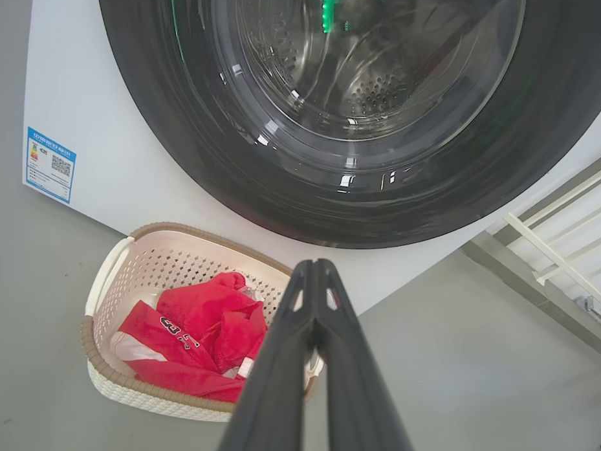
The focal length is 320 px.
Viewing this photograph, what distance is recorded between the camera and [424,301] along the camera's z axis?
928 mm

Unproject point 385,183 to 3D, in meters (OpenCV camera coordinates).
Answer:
(0.104, -0.051, 0.375)

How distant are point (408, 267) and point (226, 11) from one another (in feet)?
1.353

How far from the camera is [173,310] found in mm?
440

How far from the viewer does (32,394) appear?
1.151ft

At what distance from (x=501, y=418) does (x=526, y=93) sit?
0.858m

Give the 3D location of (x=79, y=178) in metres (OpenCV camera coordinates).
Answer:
(-0.312, -0.066, 0.449)

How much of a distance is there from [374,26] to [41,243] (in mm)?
523

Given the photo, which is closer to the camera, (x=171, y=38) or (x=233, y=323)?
(x=171, y=38)

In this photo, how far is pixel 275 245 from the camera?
48.1 centimetres

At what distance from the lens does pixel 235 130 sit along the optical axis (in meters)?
0.354

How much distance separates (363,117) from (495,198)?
180 millimetres

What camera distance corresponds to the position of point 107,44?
1.069ft

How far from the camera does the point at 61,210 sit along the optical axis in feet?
1.641

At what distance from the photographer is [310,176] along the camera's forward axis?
383mm

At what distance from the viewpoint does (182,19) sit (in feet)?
0.954

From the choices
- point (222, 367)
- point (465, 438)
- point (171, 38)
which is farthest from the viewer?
point (465, 438)

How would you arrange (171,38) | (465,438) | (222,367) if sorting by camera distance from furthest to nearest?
(465,438) → (222,367) → (171,38)

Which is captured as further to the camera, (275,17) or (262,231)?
(262,231)

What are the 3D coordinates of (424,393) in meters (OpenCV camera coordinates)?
(0.275, 0.374, 0.690)

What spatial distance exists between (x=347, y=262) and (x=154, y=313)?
276 millimetres

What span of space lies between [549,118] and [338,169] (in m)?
0.225

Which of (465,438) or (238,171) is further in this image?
(465,438)
